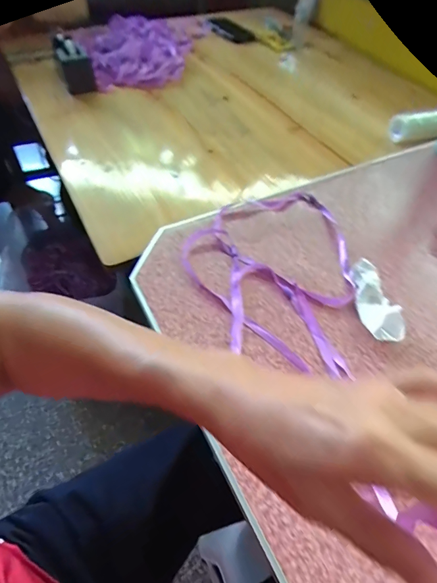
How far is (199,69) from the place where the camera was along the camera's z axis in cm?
78.5

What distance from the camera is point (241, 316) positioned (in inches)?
16.57

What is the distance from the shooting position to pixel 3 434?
3.352 feet

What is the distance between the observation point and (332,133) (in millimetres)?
727

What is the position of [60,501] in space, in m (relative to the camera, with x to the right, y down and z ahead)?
(-0.193, 0.257, 0.457)

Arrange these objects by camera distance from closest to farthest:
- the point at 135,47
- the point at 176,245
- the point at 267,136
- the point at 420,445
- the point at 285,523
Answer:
the point at 420,445, the point at 285,523, the point at 176,245, the point at 267,136, the point at 135,47

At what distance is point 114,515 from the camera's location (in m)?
0.446

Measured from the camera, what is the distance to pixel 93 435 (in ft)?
3.408

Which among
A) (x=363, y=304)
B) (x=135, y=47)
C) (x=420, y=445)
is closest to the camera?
(x=420, y=445)

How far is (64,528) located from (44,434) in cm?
66.0

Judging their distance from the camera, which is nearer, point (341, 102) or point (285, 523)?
point (285, 523)

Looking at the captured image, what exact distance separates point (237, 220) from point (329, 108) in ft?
1.445

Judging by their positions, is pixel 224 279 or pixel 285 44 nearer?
pixel 224 279

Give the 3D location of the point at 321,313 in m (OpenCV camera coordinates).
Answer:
(0.117, 0.025, 0.423)

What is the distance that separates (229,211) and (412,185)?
0.303 m

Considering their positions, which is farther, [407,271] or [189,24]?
[189,24]

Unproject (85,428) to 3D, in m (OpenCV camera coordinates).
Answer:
(-0.368, 0.381, 1.034)

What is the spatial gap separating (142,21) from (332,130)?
49.1 centimetres

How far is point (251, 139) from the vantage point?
0.677 meters

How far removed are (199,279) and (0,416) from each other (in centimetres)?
91.6

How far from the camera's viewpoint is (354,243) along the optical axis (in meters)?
0.497

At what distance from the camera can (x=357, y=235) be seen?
50.9 cm

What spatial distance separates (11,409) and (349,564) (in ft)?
3.401
